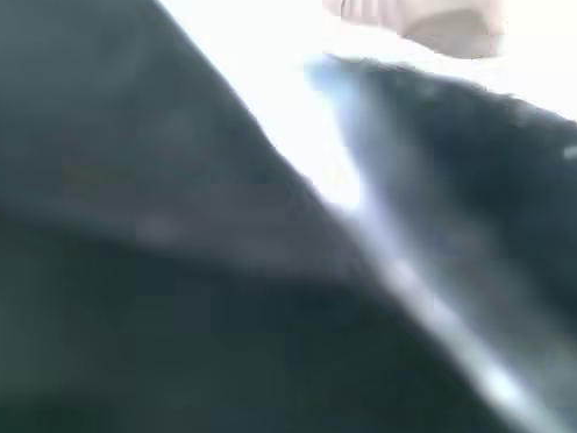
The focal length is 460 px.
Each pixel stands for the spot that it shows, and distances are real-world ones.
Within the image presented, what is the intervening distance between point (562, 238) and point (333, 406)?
0.140ft

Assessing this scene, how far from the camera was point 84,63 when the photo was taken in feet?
0.228

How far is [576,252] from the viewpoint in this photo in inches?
2.71

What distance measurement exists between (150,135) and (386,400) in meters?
0.051

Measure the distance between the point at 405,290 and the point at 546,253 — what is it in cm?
3.3

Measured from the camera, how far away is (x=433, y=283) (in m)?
0.106

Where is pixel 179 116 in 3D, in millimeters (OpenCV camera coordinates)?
(-16, -15, 70)

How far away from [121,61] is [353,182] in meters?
0.040

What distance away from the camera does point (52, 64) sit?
0.068 meters

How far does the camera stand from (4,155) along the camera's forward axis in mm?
62

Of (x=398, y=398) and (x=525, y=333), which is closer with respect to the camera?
(x=398, y=398)

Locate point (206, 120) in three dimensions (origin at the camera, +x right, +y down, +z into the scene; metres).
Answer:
(-0.012, -0.015, 0.071)

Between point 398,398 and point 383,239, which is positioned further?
point 383,239

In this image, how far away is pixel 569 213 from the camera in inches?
2.79

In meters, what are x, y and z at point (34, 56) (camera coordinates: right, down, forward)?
(-0.037, -0.023, 0.067)

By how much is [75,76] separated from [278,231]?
3.8 centimetres

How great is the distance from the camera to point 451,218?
0.075m

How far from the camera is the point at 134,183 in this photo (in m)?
0.065

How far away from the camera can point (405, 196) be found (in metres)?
0.074

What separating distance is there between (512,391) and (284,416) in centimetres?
4.0
